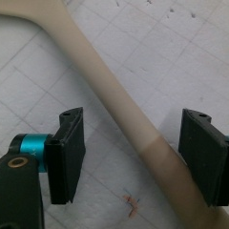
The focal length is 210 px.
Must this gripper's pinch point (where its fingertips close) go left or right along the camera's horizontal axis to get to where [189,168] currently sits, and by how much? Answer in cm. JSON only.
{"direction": "right", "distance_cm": 2.3}

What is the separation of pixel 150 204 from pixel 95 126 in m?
0.049

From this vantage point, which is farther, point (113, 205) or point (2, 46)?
point (2, 46)

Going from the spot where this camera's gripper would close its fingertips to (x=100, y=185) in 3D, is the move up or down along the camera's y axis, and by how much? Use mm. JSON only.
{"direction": "down", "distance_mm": 29}

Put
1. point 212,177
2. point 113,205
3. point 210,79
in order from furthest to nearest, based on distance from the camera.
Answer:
point 210,79 > point 113,205 > point 212,177

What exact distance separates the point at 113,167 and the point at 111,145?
1.1 centimetres

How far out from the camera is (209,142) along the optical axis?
0.072 metres

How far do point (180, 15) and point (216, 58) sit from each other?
1.44 inches

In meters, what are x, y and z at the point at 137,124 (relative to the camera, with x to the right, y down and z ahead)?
(0.012, 0.005, 0.106)

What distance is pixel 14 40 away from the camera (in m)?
0.127

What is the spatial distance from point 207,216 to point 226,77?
80mm

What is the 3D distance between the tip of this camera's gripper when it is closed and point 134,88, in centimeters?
2.4

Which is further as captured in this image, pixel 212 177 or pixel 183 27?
pixel 183 27

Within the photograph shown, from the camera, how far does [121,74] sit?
12.2cm

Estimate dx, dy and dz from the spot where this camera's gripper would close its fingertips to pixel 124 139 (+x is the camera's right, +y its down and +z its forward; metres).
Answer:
(-0.003, 0.006, -0.002)

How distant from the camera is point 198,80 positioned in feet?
0.402

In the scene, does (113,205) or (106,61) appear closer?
(113,205)

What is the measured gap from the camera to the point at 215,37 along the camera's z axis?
13.1cm

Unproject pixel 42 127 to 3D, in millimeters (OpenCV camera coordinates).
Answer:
(-39, 7, 112)

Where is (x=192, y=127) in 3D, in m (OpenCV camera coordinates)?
(0.031, 0.005, 0.084)

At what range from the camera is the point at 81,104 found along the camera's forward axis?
0.117 m

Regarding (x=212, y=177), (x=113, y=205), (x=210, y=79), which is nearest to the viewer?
(x=212, y=177)

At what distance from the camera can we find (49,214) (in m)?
0.100

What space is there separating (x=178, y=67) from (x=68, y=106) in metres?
0.069

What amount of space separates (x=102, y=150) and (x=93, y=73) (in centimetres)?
4.2

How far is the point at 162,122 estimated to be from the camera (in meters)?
0.115

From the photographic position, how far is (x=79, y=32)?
0.124 meters
